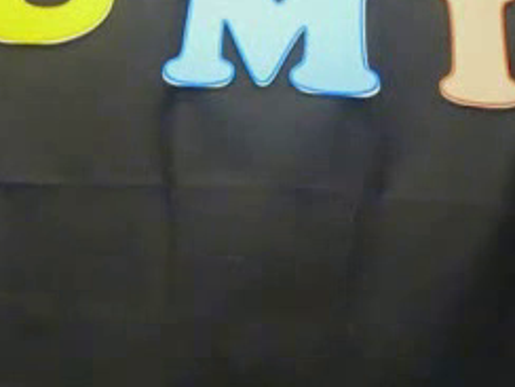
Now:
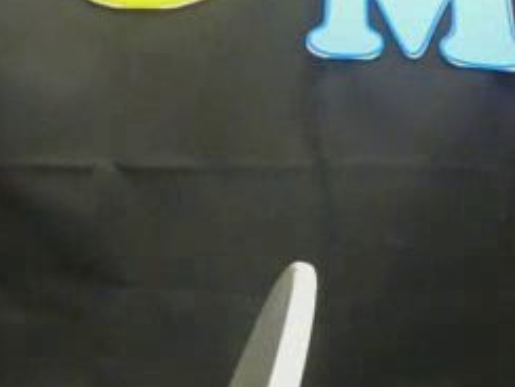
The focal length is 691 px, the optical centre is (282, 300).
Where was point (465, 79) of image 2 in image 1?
[314, 105]
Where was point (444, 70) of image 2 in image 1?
[293, 97]
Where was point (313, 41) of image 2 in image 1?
[169, 71]
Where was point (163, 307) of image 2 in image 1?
[17, 309]
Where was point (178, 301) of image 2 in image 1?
[30, 304]
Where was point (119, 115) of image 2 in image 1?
out of view
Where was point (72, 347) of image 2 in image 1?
out of view
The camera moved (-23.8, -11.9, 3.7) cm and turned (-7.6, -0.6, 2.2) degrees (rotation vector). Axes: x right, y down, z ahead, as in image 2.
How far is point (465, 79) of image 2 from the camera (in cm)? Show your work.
In image 1: (314, 105)
Lens distortion: too large to triangulate
Estimated depth ≈ 103.0 cm
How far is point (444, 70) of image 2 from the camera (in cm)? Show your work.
In image 1: (293, 97)
Lens distortion: too large to triangulate
Estimated depth ≈ 102.4 cm
